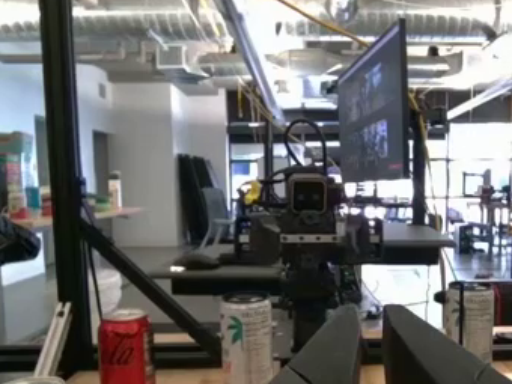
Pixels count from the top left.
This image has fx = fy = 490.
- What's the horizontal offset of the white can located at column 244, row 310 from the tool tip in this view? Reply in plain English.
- The side offset from the fingertips to the white can located at column 244, row 310 works out to 0.103 metres to the left.
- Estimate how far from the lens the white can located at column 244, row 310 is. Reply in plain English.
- The white can located at column 244, row 310 has a depth from the camera of 0.534 metres.
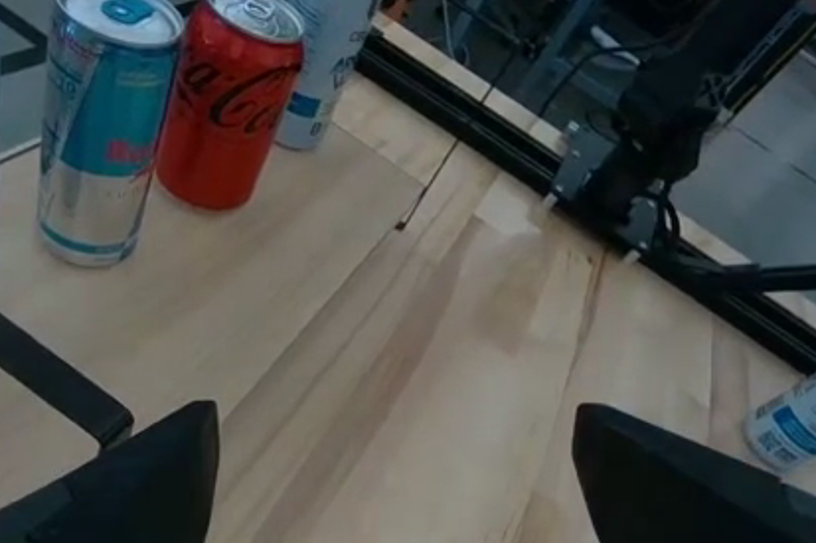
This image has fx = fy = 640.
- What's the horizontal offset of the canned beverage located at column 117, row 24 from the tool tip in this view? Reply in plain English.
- The side offset from the fingertips to the canned beverage located at column 117, row 24 works out to 0.106 metres to the left.
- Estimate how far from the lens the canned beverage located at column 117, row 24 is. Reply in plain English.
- The canned beverage located at column 117, row 24 has a depth from the camera of 0.258 metres.
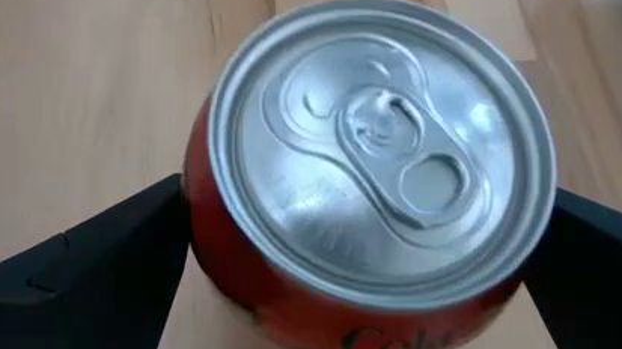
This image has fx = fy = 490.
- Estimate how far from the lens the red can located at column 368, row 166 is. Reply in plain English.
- The red can located at column 368, row 166 has a depth from the camera of 0.073 metres.
